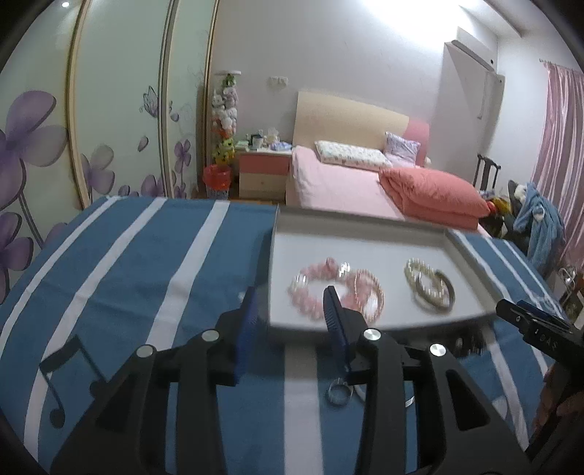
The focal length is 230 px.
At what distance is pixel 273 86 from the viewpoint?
1747 mm

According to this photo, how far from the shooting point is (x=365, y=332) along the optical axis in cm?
7.5

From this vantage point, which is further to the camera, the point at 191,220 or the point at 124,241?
the point at 191,220

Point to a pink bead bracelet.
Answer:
[307,296]

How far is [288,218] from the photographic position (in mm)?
332

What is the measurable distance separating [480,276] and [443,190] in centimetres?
106.6

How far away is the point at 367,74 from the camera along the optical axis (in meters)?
1.666

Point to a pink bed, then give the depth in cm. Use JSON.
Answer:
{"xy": [347, 183], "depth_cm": 142.1}

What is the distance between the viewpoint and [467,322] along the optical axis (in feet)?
0.600

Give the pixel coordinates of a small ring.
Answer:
(339, 391)

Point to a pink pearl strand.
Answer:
(380, 292)

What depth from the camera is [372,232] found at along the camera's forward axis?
34.5 cm

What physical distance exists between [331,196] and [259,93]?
1.348 metres

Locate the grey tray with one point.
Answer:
(275,254)

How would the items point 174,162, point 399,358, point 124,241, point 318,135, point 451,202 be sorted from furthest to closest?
point 318,135, point 174,162, point 451,202, point 124,241, point 399,358

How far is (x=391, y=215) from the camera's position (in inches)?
45.51

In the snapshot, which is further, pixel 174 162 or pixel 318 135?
pixel 318 135

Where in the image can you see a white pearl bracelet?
(411, 269)

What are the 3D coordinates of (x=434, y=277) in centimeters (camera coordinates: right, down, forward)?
(20.8, 5.7, 27.4)

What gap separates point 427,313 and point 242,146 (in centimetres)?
191.4

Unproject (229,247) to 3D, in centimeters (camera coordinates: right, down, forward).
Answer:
(-8.2, 1.2, 29.0)

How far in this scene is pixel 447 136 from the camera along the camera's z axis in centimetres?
198.4

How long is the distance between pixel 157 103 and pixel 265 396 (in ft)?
4.939
